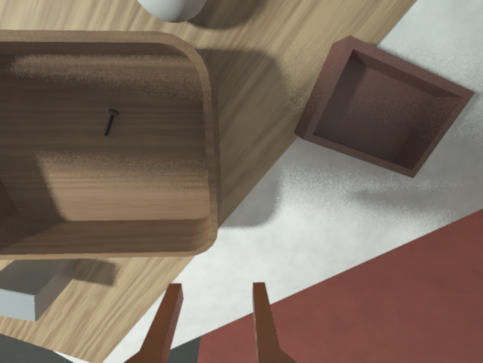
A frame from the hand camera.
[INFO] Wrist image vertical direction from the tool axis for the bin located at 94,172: up
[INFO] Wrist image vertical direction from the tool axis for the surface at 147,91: up
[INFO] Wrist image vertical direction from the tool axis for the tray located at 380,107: up
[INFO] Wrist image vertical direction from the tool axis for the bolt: up
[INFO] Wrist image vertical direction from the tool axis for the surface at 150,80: up
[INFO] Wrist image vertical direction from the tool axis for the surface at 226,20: up
